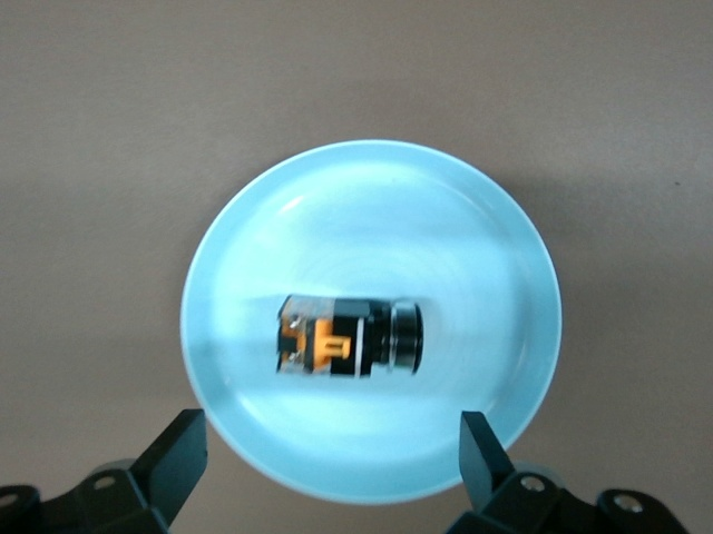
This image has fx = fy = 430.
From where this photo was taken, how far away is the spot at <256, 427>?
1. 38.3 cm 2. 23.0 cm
2. 23.0 cm

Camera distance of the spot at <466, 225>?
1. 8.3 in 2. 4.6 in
1. 8.3 in

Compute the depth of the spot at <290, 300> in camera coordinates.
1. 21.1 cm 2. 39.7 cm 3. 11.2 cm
1. 21.1 cm

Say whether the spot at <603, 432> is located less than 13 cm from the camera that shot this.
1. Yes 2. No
2. No

